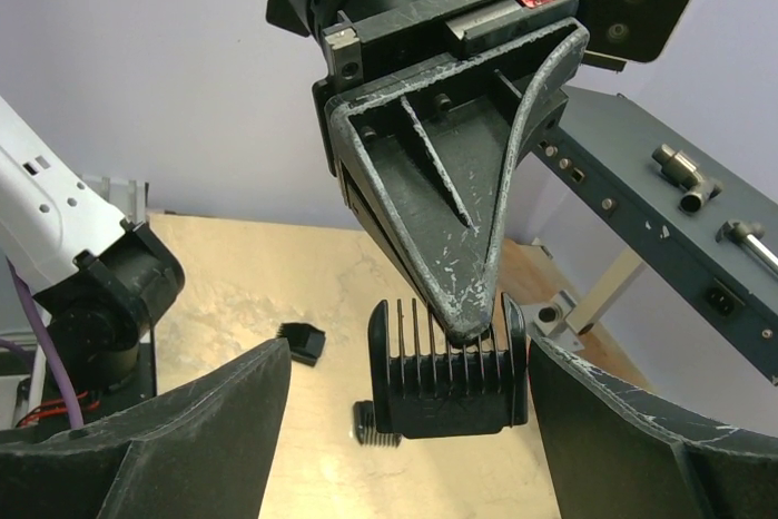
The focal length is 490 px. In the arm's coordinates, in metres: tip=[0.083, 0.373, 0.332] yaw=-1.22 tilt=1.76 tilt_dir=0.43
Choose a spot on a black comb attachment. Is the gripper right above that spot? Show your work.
Black comb attachment: at (450, 389)
Spot straight below the gripper: (405, 359)
Error right in the image ≈ 0.015 m
Error up in the image ≈ -0.006 m
Image right, in the arm's axes = (cos(yaw), sin(yaw)) = (cos(-1.22), sin(-1.22)) = (0.344, -0.939)
Image up, in the arm's axes = (-sin(yaw), cos(yaw)) = (0.939, 0.344)
Move = error right · image right + error up · image up = 0.015 · (0.344, -0.939) + (-0.006) · (0.939, 0.344) = (0.000, -0.016) m
New position = tip + move = (0.083, 0.373) + (0.000, -0.016) = (0.083, 0.357) m
Distance to move = √(0.000² + (-0.016)²) = 0.016 m
Lined up (within 0.02 m)? 0.016 < 0.02, so yes
